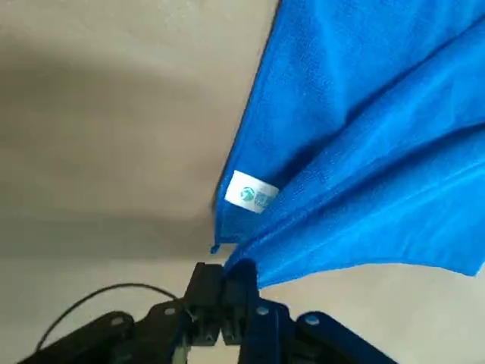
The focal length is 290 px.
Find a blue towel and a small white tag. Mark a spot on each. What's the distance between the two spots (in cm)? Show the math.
Blue towel: at (362, 124), depth ≈ 20.3 cm
Small white tag: at (248, 192), depth ≈ 20.0 cm
Offset across the image ≈ 9.3 cm
Depth offset = 20.3 − 20.0 = 0.3 cm
Distance = √(offset across the image² + depth offset²) = √(9.3² + 0.3²) = 9.3 cm
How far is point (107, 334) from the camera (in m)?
0.09
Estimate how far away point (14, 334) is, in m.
0.19
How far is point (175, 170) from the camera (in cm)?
17.9
